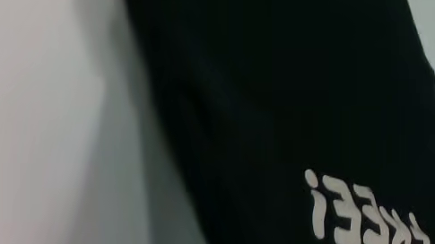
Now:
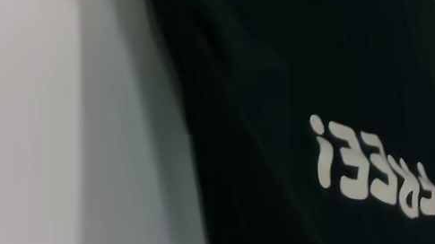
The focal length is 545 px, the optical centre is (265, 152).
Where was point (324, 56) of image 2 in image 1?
[323, 144]
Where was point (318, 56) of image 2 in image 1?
[318, 144]
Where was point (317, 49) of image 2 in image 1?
[317, 138]
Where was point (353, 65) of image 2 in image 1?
[352, 150]
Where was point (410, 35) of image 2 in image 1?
[407, 116]
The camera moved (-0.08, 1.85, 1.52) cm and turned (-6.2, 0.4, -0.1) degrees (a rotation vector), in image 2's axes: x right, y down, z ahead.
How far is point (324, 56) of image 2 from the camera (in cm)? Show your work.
In image 1: (323, 144)
Lens distortion: small
Corrected for the turn = (323, 144) rotated by (6.2, -0.4, 0.1) degrees = (320, 85)
Disparity in y = 85 - 56 = 29 px
Pixels from centre = 85 - 152 = -67 px
Depth = (focal length * move down - pixels from centre * move ahead) / disparity = (545 * 1.85 - (-67) * 1.52) / 29 = (1008.25 - (-101.84)) / 29 = 1110.09 / 29 = 38.3 cm
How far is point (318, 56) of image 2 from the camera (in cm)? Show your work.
In image 1: (318, 144)
Lens distortion: small
Corrected for the turn = (318, 144) rotated by (6.2, -0.4, 0.1) degrees = (315, 85)
Disparity in y = 85 - 56 = 29 px
Pixels from centre = 85 - 152 = -67 px
Depth = (focal length * move down - pixels from centre * move ahead) / disparity = (545 * 1.85 - (-67) * 1.52) / 29 = (1008.25 - (-101.84)) / 29 = 1110.09 / 29 = 38.3 cm
